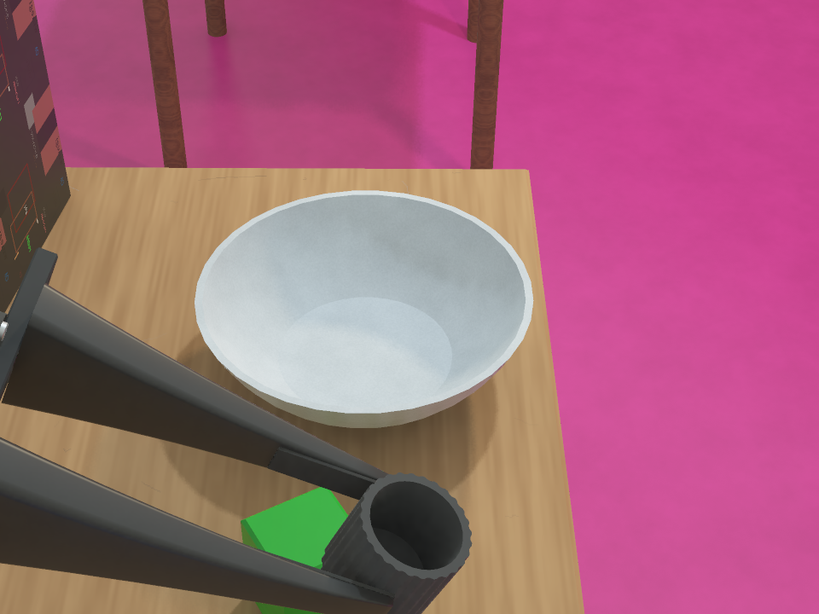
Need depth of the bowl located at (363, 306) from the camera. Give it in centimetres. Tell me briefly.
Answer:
Depth: 58.0 centimeters.
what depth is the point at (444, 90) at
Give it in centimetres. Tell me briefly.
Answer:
I'd say 189.7 centimeters.
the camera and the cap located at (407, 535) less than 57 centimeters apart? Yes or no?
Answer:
yes
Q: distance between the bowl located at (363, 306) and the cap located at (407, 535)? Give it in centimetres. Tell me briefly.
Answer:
Around 21.8 centimeters, point to point.
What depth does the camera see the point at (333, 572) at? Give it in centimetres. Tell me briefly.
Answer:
That's 35.4 centimeters.
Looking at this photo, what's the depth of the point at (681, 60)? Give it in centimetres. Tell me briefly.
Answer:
The point at (681, 60) sits about 196.3 centimeters away.
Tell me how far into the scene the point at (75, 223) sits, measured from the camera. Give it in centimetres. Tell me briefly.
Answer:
It's 62.6 centimeters away.
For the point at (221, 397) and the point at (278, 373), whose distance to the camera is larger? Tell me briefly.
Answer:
The point at (278, 373) is deeper.
